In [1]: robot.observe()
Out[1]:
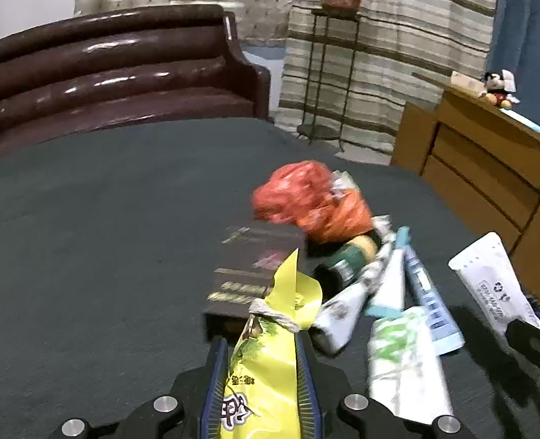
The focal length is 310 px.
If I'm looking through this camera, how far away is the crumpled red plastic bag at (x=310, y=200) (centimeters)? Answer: 22.6cm
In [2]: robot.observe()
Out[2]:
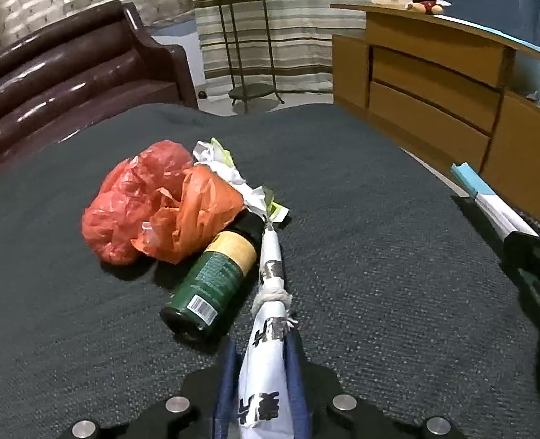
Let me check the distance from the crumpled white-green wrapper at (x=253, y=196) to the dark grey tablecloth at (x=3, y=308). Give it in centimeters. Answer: 18.7cm
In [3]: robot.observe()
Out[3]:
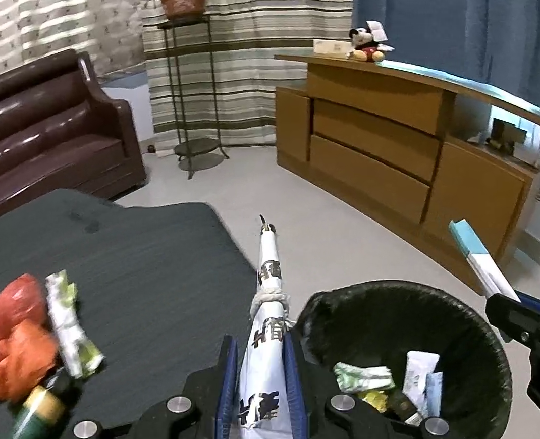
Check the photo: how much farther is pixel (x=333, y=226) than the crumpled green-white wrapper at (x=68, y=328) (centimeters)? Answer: 112.5cm
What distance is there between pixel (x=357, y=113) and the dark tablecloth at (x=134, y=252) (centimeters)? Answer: 111.7cm
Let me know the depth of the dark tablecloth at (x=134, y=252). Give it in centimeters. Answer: 25.2cm
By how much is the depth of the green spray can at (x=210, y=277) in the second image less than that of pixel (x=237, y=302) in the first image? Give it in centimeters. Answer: 3.1cm
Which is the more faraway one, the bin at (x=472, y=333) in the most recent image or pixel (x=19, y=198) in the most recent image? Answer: Pixel (x=19, y=198) in the most recent image
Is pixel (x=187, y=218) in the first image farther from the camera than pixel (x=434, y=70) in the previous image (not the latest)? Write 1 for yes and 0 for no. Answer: 0
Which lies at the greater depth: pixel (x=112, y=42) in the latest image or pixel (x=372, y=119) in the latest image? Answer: Pixel (x=112, y=42) in the latest image
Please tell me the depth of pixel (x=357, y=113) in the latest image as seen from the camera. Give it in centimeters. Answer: 115.9cm
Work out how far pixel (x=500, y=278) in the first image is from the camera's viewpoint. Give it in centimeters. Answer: 14.4cm
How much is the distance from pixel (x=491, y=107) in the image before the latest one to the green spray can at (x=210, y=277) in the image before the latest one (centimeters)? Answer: 113.4cm
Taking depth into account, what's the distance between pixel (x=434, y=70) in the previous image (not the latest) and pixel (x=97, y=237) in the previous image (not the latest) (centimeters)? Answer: 125.3cm
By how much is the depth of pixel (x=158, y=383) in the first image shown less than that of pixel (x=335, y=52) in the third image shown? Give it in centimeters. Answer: 111.2cm
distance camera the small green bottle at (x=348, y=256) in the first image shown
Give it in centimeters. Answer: 19.4cm
